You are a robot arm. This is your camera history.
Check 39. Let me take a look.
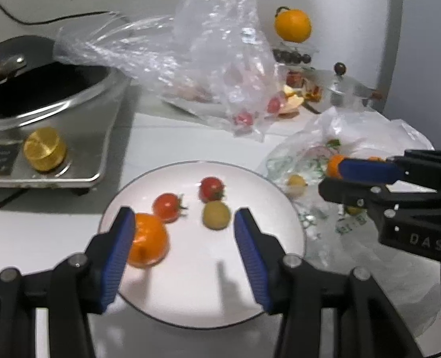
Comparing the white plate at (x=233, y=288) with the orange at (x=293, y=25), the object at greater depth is the orange.
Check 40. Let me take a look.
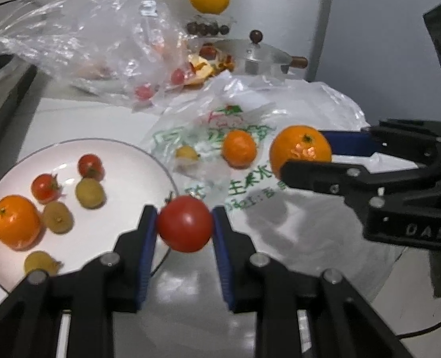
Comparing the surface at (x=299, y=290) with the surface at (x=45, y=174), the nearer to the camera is the surface at (x=299, y=290).
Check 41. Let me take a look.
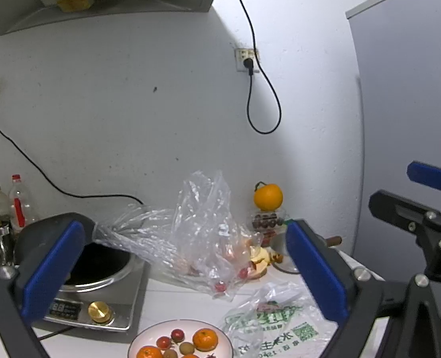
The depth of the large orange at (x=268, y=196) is 30.2 inches.
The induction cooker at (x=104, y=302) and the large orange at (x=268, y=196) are 22.0 inches apart.
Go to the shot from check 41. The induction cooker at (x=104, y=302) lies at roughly 14.4 inches from the camera.
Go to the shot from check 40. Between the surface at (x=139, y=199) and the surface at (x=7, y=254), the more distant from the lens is the surface at (x=139, y=199).
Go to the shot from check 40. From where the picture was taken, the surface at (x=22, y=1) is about 10.6 inches away.
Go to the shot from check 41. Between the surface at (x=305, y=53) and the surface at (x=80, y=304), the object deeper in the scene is the surface at (x=305, y=53).
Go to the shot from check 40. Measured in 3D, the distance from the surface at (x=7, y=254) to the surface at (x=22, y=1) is 19.7 inches.
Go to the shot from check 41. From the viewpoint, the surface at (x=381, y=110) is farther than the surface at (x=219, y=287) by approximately 3.7 inches.
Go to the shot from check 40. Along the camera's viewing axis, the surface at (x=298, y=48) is 33.2 inches out.
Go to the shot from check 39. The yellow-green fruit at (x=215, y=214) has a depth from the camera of 8.5 inches.
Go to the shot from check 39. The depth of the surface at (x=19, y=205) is 8.8 inches.
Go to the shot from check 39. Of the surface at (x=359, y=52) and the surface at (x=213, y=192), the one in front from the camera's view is the surface at (x=213, y=192).
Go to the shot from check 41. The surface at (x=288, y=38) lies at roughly 32.8 inches from the camera.
